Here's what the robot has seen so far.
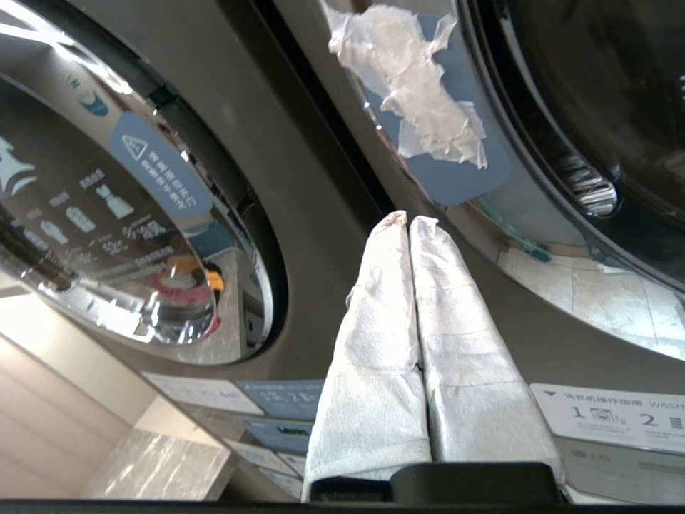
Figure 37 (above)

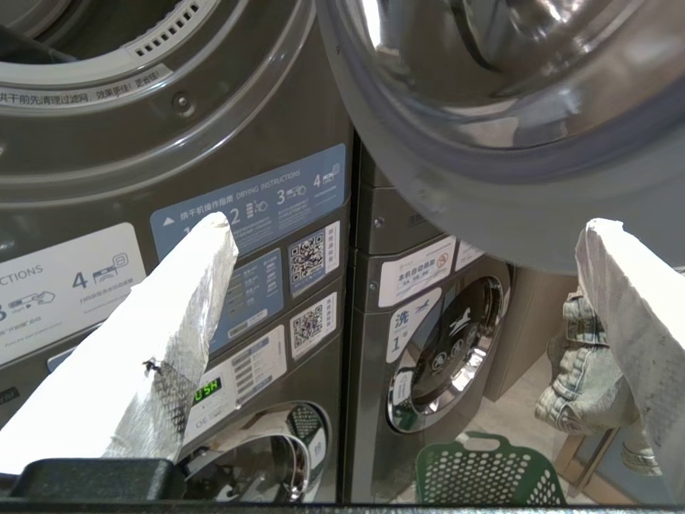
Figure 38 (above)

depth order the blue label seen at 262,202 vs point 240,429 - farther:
Point 240,429
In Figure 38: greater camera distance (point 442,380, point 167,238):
Point 442,380
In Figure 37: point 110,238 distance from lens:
0.58 metres
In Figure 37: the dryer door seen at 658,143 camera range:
0.21 metres
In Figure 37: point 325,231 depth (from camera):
0.45 metres
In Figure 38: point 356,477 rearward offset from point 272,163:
0.59 metres
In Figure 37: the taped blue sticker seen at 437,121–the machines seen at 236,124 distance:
0.23 metres
